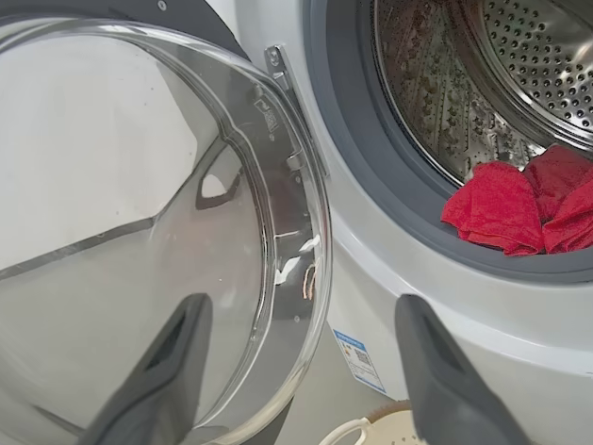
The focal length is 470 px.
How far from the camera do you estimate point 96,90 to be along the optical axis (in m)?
0.253

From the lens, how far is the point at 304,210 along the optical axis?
0.338 m

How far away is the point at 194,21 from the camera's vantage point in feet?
1.175

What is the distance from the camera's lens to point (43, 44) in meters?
0.236

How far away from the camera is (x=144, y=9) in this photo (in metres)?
0.320

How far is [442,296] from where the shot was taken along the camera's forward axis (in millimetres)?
449

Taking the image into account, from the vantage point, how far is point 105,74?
255 mm

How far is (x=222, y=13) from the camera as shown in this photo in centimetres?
42.7
